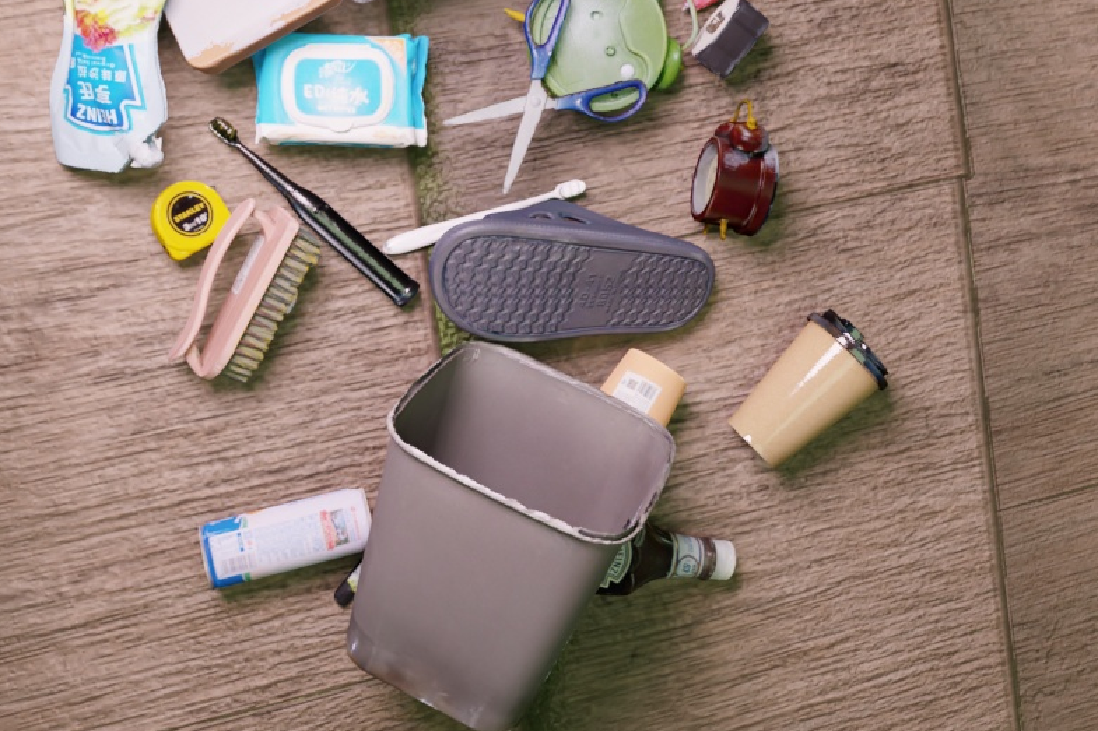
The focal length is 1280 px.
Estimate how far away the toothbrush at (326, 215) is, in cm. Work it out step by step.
Edges: (210, 119), (413, 300)
Real size across the view ~ 21.9 cm
Size in the image = sqrt((413 - 210)**2 + (300 - 119)**2) = 272 px
Depth = focal length * real size / size in the image = 1280 * 21.9 / 272 = 103.1 cm
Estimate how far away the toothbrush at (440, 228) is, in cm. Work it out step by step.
Edges: (381, 250), (585, 182)
Real size across the view ~ 18.1 cm
Size in the image = sqrt((585 - 381)**2 + (250 - 182)**2) = 215 px
Depth = focal length * real size / size in the image = 1280 * 18.1 / 215 = 107.8 cm
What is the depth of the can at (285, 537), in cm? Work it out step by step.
Edges: (203, 558), (371, 516)
Real size across the view ~ 14.1 cm
Size in the image = sqrt((371 - 203)**2 + (558 - 516)**2) = 173 px
Depth = focal length * real size / size in the image = 1280 * 14.1 / 173 = 104.3 cm
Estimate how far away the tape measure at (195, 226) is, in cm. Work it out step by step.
Edges: (157, 239), (221, 196)
Real size across the view ~ 6.0 cm
Size in the image = sqrt((221 - 157)**2 + (239 - 196)**2) = 77 px
Depth = focal length * real size / size in the image = 1280 * 6.0 / 77 = 99.7 cm
